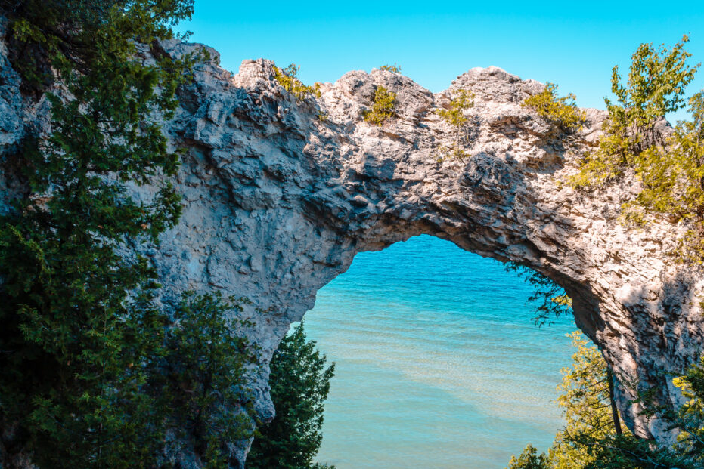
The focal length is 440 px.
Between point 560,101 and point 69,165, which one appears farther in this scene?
point 560,101

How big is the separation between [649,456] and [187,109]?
31.1 ft

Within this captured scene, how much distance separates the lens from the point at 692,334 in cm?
825

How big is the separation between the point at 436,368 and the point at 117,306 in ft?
71.4

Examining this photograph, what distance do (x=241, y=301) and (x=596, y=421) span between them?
1104 centimetres

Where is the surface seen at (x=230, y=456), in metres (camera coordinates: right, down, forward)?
(-2.24, 4.09, 8.04)

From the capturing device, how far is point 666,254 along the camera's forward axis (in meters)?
8.69

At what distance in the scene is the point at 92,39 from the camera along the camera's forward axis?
20.8 feet

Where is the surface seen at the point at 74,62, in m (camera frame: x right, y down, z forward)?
(-3.78, -2.35, 6.08)

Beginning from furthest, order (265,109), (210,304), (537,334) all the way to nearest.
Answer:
1. (537,334)
2. (265,109)
3. (210,304)

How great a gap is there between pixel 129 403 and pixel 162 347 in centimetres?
104

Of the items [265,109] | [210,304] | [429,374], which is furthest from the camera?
[429,374]

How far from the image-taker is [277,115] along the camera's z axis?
9550 millimetres

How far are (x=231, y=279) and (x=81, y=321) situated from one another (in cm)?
427

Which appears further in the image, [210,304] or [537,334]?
[537,334]

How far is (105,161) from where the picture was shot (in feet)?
16.2

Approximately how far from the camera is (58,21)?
627cm

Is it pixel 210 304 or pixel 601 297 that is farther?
pixel 601 297

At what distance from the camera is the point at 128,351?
5803 mm

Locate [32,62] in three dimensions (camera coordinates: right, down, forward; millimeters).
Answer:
(-4406, -2376, 6156)

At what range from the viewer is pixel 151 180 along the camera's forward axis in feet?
28.7

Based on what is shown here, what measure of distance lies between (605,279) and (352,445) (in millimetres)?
12900

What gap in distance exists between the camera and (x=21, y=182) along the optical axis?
19.8 ft
